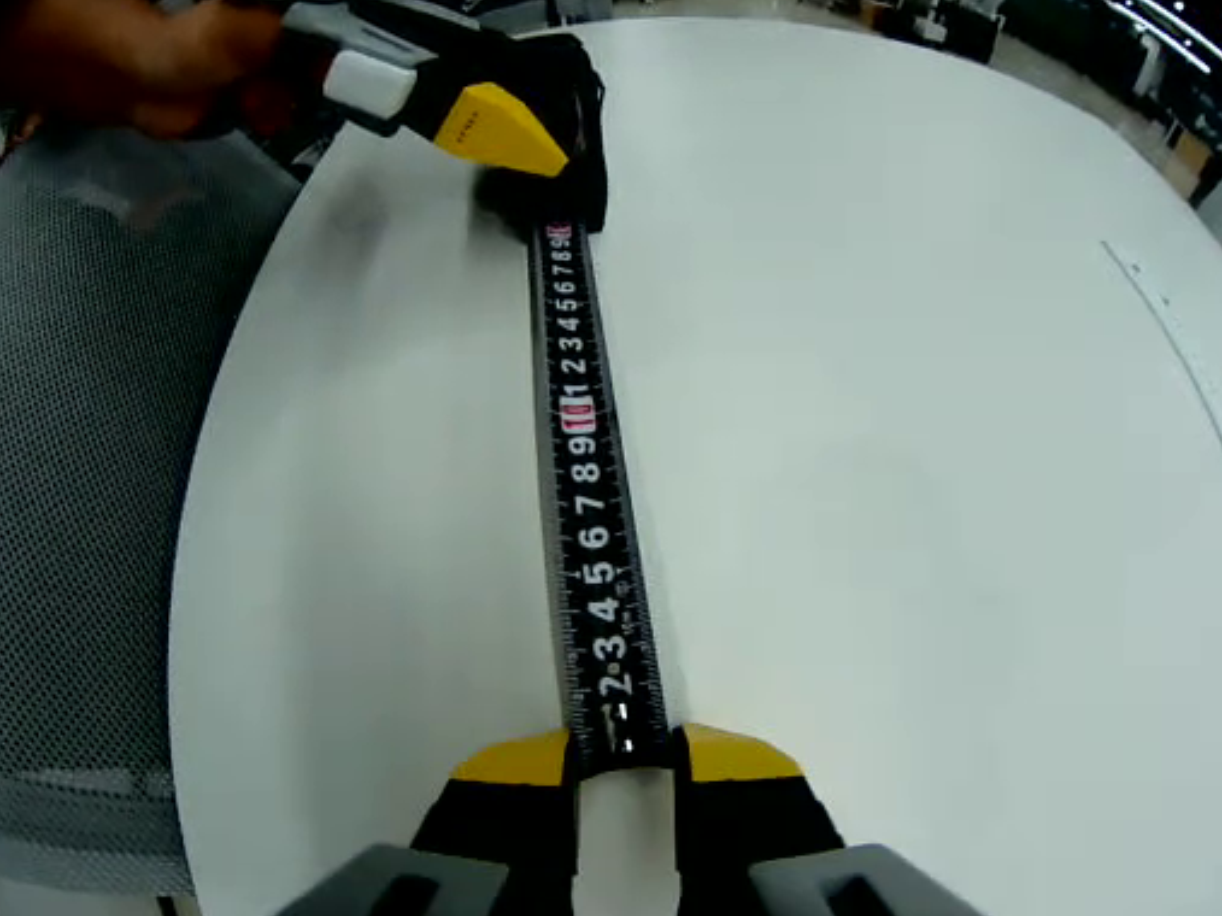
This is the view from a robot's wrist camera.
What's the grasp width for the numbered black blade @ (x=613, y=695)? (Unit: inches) 0.9 inches
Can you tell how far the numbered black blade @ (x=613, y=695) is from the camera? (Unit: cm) 11.3 centimeters
